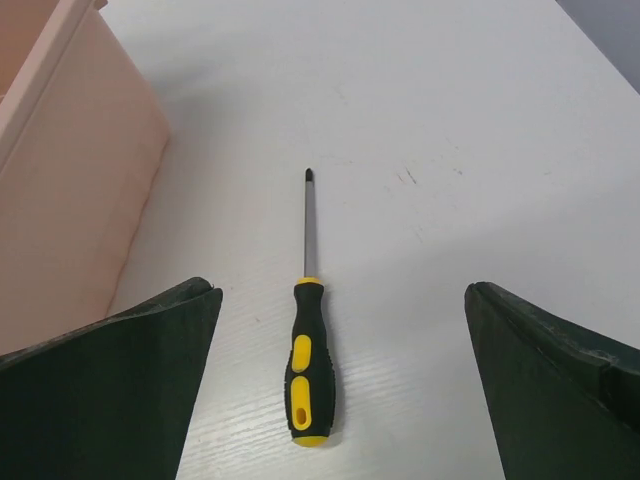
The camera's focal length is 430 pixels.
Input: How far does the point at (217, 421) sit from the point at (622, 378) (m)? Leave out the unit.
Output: 0.262
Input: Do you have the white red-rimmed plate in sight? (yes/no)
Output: No
